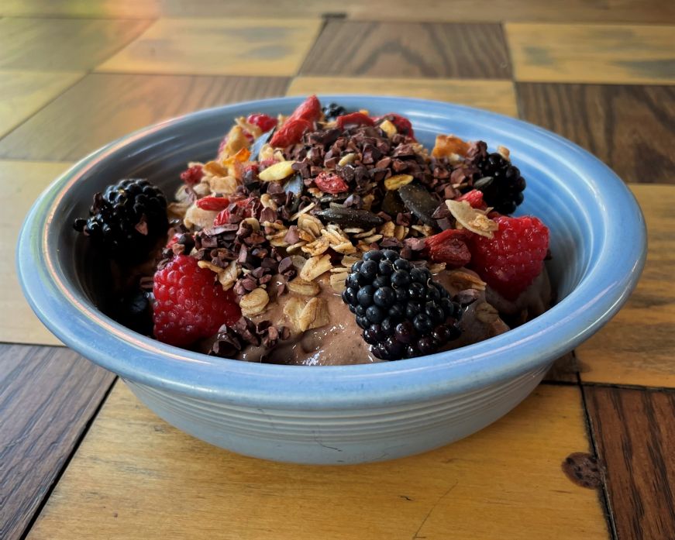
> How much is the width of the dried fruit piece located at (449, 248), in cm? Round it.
approximately 1 cm
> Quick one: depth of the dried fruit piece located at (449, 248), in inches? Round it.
approximately 12 in
